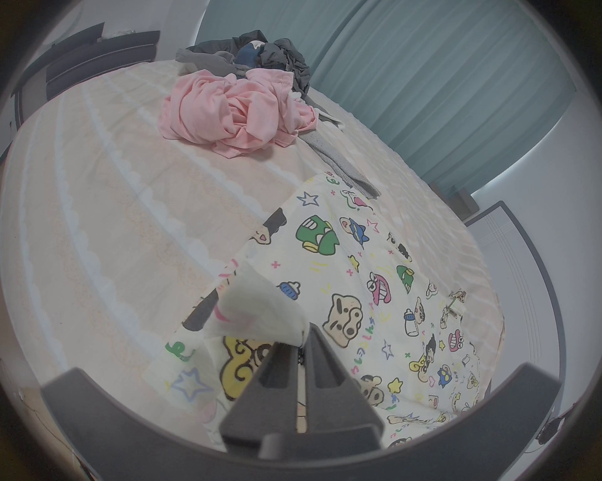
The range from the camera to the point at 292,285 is 14 centimeters.
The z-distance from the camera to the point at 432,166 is 108 centimeters.
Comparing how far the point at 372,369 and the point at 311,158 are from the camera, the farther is the point at 311,158.
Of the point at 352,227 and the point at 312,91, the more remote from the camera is the point at 312,91.
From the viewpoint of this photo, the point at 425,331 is 21 centimeters away.
